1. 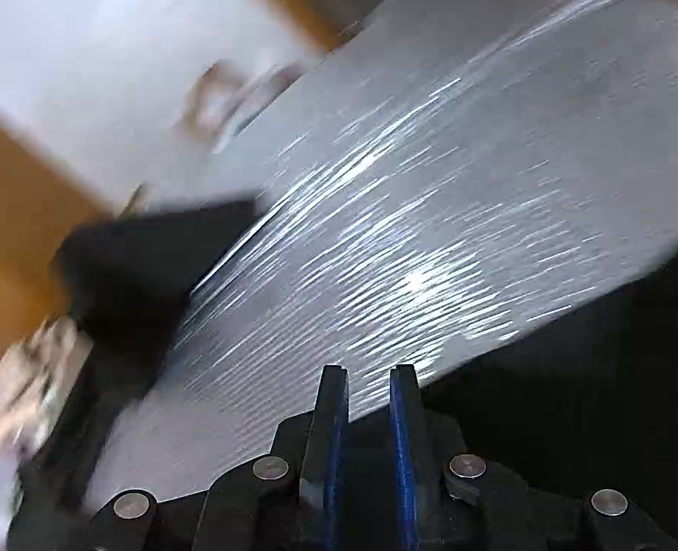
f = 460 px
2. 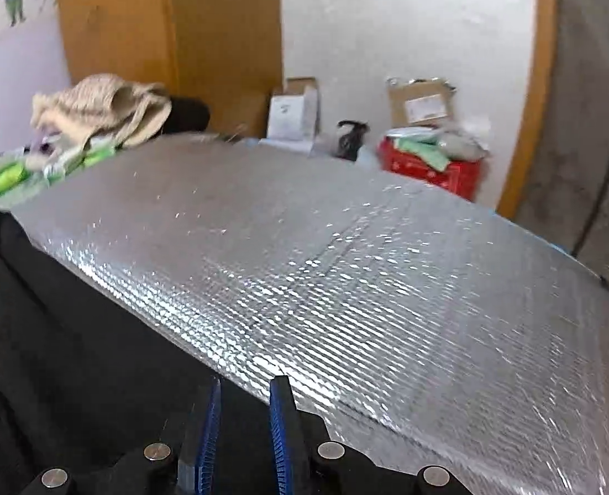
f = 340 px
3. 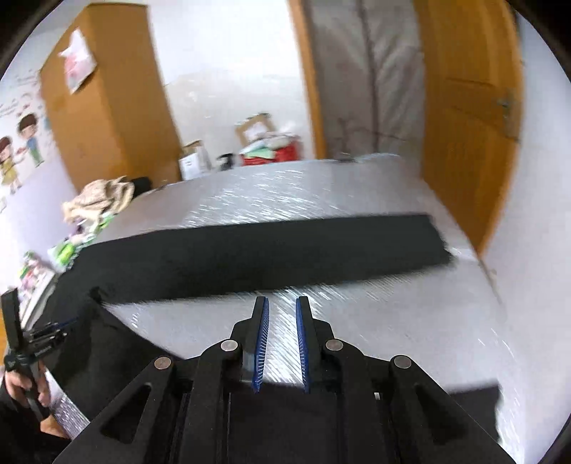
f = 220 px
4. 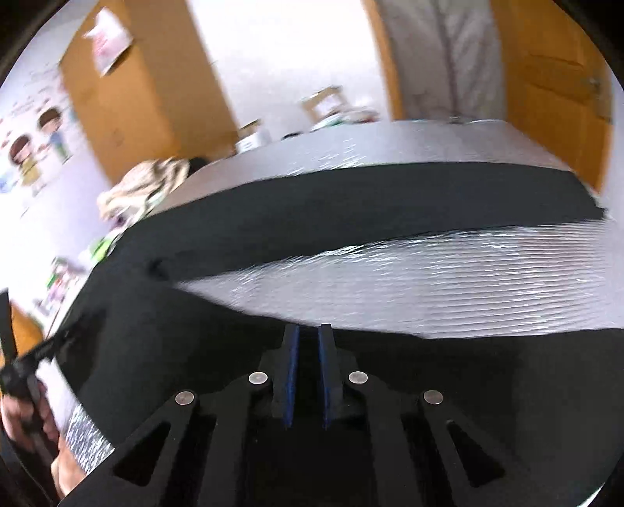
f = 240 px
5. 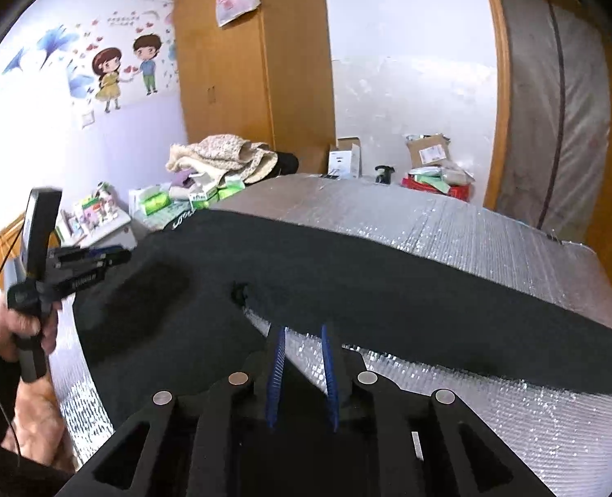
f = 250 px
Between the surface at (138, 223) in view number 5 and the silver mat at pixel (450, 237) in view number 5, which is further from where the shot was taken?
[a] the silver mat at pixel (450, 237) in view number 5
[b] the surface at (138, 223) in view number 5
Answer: [b] the surface at (138, 223) in view number 5
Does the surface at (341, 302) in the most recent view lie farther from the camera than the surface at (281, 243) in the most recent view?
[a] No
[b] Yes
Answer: [a] No
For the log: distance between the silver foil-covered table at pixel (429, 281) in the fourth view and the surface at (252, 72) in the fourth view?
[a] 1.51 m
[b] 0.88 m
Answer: [a] 1.51 m
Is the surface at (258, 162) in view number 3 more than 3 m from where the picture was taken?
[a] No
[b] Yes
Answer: [a] No
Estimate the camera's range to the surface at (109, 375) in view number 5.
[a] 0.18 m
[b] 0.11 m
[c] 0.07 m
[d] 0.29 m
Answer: [a] 0.18 m
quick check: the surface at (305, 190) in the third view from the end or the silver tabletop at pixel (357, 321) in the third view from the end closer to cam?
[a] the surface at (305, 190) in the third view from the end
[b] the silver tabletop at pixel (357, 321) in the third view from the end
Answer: [b] the silver tabletop at pixel (357, 321) in the third view from the end
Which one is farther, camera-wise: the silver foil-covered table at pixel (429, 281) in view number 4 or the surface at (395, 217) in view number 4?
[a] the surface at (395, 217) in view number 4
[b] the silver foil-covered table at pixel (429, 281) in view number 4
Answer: [a] the surface at (395, 217) in view number 4
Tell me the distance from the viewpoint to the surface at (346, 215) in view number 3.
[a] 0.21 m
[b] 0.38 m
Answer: [b] 0.38 m
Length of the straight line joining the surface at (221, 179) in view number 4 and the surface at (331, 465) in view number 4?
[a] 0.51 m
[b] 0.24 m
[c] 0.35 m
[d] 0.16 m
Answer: [a] 0.51 m
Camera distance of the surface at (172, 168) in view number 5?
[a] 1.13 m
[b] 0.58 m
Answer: [a] 1.13 m
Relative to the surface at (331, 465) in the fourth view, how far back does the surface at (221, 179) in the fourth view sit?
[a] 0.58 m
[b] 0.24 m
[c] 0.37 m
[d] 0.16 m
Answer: [c] 0.37 m
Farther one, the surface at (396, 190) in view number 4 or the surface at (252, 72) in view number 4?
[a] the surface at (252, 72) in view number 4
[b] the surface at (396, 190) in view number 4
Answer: [a] the surface at (252, 72) in view number 4
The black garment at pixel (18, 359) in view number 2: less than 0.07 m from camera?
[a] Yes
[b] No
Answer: [b] No
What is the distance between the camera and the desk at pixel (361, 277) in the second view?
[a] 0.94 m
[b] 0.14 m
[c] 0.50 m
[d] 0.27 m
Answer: [d] 0.27 m
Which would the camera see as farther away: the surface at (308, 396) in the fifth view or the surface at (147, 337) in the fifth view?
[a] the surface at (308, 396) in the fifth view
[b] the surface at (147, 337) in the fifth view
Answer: [b] the surface at (147, 337) in the fifth view
